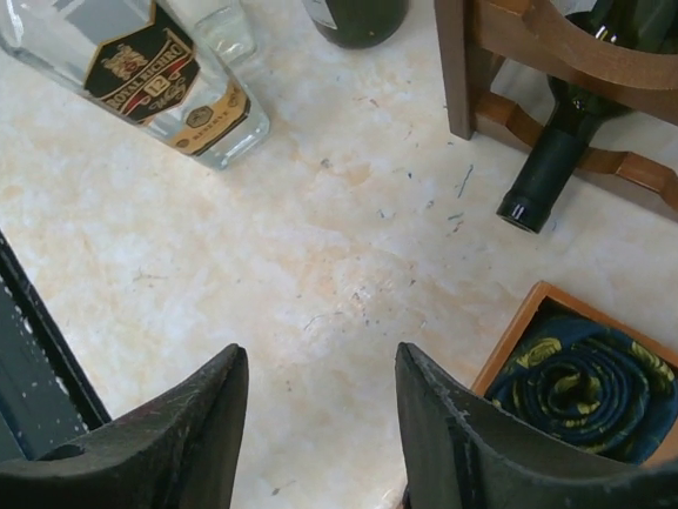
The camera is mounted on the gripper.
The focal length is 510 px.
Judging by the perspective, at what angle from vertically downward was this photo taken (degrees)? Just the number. 17
